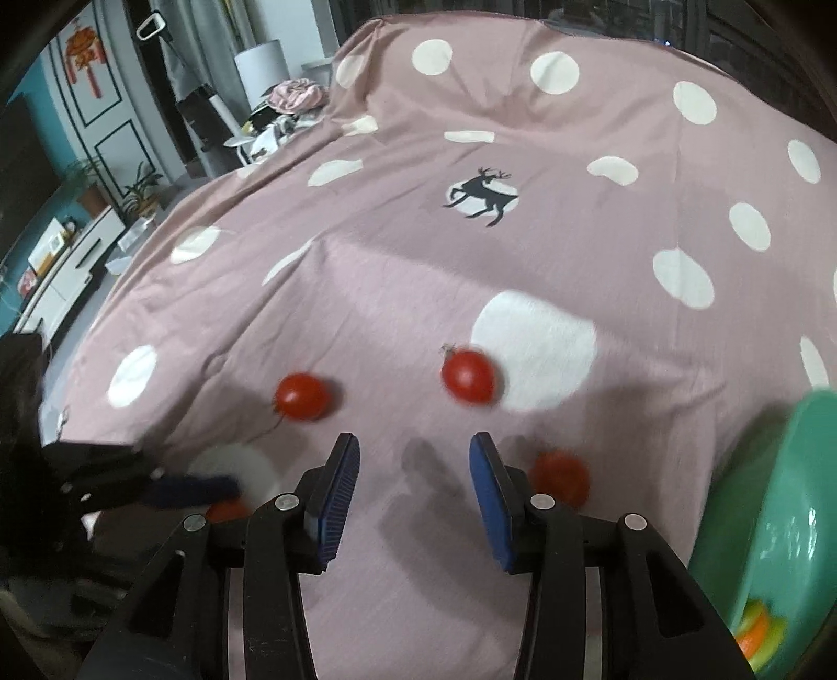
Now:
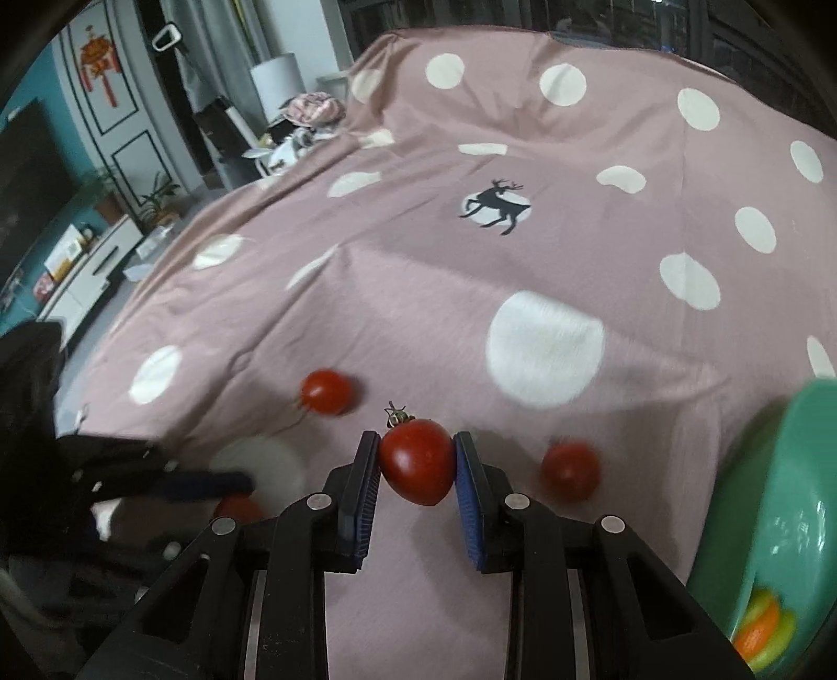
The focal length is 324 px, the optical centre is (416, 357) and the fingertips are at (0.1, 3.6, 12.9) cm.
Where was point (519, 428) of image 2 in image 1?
[504, 433]
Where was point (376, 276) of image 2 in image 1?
[355, 271]
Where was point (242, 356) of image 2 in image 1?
[216, 358]
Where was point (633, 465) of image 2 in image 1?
[625, 470]
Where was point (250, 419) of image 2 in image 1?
[226, 424]
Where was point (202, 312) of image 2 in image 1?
[179, 309]
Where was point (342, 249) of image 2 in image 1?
[320, 242]
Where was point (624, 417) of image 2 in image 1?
[616, 421]
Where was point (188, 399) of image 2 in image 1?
[163, 402]
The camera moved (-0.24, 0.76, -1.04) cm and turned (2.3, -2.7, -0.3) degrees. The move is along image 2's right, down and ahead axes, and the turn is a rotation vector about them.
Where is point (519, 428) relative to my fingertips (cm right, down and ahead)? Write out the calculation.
In image 1: (504, 433)
Lens distortion: small
Corrected for the turn = (504, 433) rotated by (-2.3, 2.7, 0.3) degrees = (521, 449)
Parallax in y = 449 − 428 = 21 px
Pixels from centre = 449 − 357 = 92 px
Depth = (focal length × move down − pixels from centre × move ahead) / parallax = (324 × 0.76 − 92 × (-1.04)) / 21 = (246.24 − (-95.68)) / 21 = 341.92 / 21 = 16.3 cm
Right of the camera ≈ 5.5 cm
Down from the camera ≈ 3.8 cm
Offset = (right, down, depth) − fingertips = (5.5, 3.8, 16.3) − (0.1, 3.6, 12.9) = (5.4, 0.2, 3.4) cm
If I closed now, would that point be between the fingertips? no
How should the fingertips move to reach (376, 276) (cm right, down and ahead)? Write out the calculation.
In image 1: (355, 271)
Lens distortion: small
Corrected for the turn = (355, 271) rotated by (-2.3, 2.7, 0.3) degrees = (372, 285)
Parallax in y = 285 − 276 = 9 px, too small to triangulate
Estimated depth ≈ 22.0 cm
Right of the camera ≈ -2.7 cm
Down from the camera ≈ -5.7 cm
Offset = (right, down, depth) − fingertips = (-2.7, -5.7, 22.0) − (0.1, 3.6, 12.9) = (-2.8, -9.3, 9.1) cm
If I closed now, would that point be between the fingertips? no
